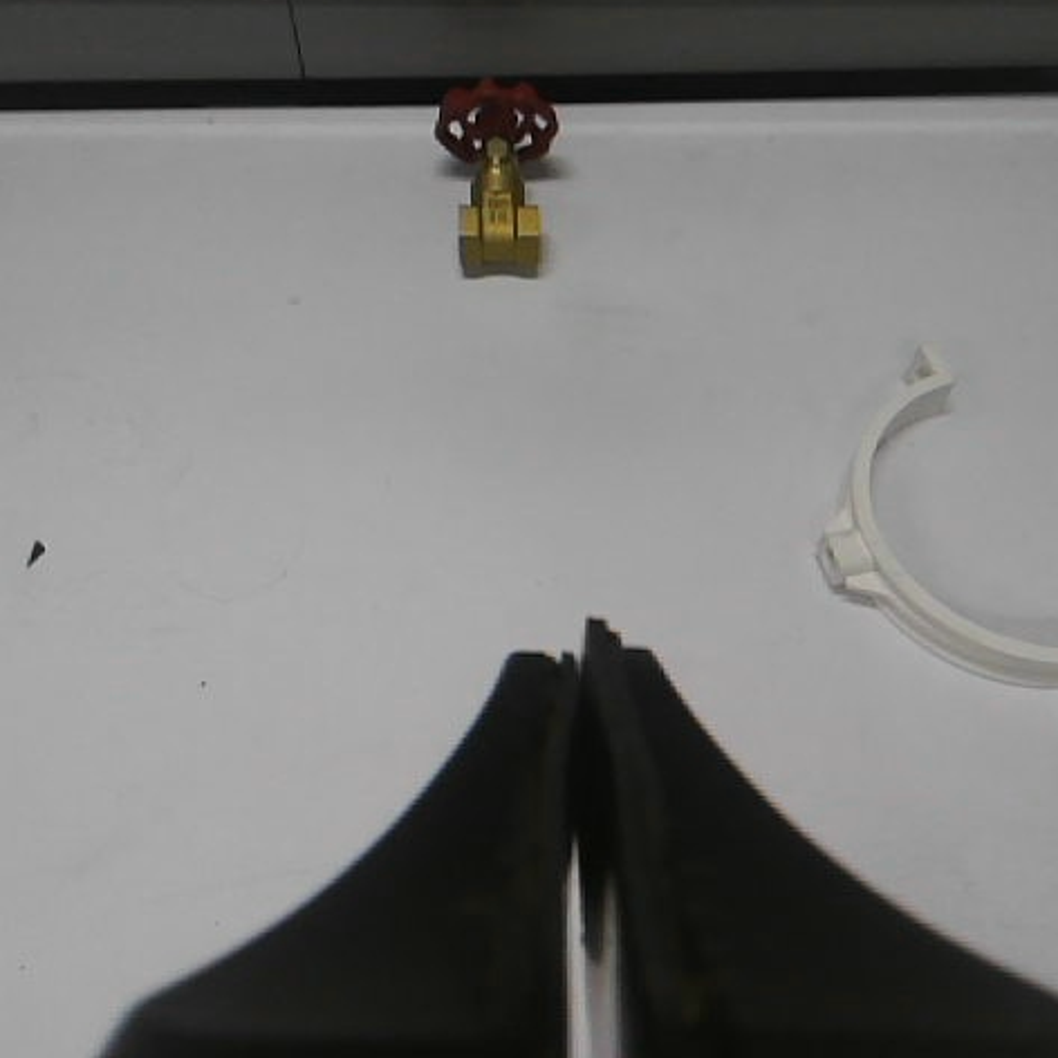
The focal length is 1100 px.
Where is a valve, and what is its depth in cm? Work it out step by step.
Pixel: (496, 126)
Endpoints: (496, 84), (496, 270)
Span in the image = 270 - 84 = 186 px
True span ~ 7.5 cm
Depth = focal length * true span / span in the image = 1100 * 7.5 / 186 = 44.4 cm
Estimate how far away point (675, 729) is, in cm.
10.4
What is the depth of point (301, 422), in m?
0.418
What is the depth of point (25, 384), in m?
0.422
